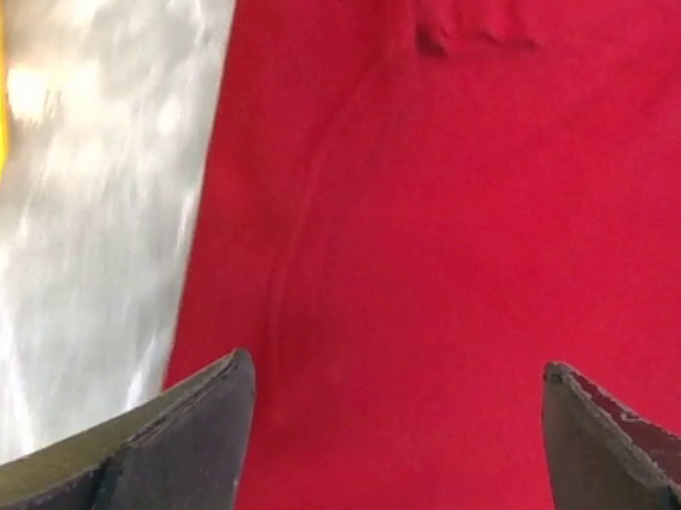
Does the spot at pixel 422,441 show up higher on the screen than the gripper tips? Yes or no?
no
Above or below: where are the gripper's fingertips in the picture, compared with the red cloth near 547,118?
below
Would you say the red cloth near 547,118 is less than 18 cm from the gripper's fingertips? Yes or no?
no
